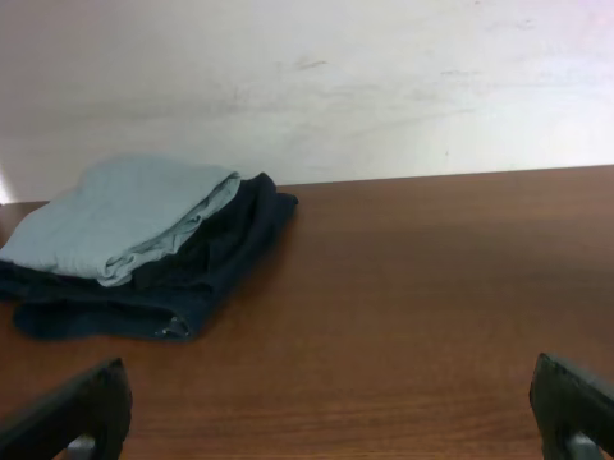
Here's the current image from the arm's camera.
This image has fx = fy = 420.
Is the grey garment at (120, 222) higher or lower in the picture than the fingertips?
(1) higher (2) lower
(1) higher

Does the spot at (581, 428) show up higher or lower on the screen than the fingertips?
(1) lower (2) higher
(1) lower

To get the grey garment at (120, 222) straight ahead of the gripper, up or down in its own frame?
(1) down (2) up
(1) down

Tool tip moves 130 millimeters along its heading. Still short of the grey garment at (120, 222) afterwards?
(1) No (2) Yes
(2) Yes

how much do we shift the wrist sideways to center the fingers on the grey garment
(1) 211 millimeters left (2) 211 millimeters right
(1) 211 millimeters left

